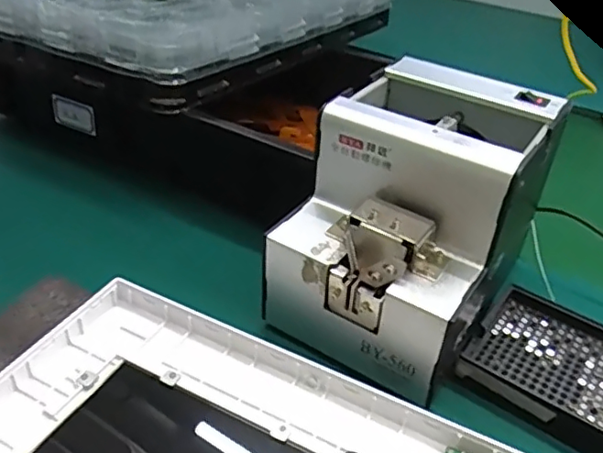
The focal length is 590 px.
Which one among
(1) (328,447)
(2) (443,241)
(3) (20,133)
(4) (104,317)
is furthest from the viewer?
(3) (20,133)

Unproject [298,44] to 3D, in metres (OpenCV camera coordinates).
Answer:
(-0.003, -0.189, 0.609)

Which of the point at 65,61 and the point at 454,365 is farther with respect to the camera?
the point at 65,61

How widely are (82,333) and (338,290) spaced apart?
0.173m

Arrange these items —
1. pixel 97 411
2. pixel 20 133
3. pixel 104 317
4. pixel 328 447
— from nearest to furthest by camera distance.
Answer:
1. pixel 328 447
2. pixel 104 317
3. pixel 20 133
4. pixel 97 411

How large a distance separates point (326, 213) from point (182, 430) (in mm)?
893

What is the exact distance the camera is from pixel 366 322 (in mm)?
346

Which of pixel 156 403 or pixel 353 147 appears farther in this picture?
pixel 156 403

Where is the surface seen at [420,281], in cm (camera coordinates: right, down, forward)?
(6.8, 3.1, 33.5)

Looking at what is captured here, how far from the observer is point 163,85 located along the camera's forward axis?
46.6 centimetres

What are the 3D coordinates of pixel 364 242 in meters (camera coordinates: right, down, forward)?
(0.037, 0.009, 0.342)

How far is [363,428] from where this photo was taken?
331mm

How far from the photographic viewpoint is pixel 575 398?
358 millimetres

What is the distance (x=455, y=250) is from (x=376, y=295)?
0.194ft

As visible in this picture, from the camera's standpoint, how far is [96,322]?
15.56 inches

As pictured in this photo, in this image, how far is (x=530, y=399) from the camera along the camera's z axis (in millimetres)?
355

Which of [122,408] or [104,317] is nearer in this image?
[104,317]

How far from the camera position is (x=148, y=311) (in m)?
0.398

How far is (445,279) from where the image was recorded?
33.7cm

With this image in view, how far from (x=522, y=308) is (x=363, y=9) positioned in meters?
0.452

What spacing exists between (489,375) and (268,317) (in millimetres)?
149

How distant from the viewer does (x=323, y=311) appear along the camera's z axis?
366 mm

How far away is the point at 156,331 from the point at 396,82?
0.240 m
